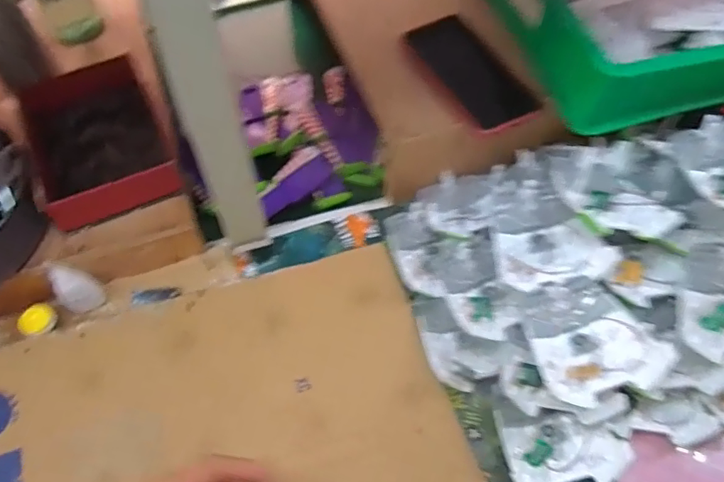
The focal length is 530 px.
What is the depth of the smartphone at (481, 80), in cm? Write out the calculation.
Opposite edges: (424, 25), (517, 120)
Real size across the view ≈ 14.4 cm
Size in pixels = √((517 - 424)² + (120 - 25)²) = 133 px
Depth = focal length · real size / size in pixels = 530 · 14.4 / 133 = 57.4 cm
